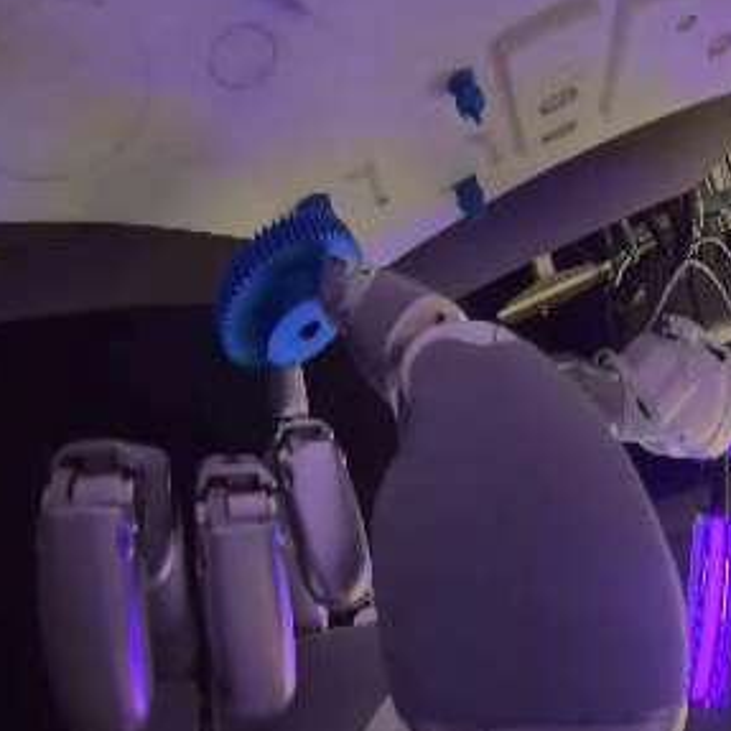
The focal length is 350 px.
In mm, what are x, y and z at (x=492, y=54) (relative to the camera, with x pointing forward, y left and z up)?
(137, -58, 122)

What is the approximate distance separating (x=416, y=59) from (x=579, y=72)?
0.099m

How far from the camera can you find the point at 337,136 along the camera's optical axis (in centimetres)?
16.3

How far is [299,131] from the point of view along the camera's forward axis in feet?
0.491

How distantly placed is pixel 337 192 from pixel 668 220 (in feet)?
2.940

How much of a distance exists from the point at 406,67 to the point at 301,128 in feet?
0.170

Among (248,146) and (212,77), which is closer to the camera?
(212,77)

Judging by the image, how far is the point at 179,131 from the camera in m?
0.117

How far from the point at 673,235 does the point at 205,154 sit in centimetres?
97.8

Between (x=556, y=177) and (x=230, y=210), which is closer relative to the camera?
(x=230, y=210)

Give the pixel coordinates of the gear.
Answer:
(286,294)

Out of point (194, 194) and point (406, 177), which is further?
point (406, 177)

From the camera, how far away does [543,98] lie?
16.6 centimetres

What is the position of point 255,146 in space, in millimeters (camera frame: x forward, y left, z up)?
(147, 51, 82)

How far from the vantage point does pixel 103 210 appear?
12.8 centimetres

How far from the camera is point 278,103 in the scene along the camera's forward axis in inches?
5.09

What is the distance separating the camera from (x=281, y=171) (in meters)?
0.170

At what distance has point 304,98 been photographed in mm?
132

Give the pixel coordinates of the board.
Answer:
(90,39)
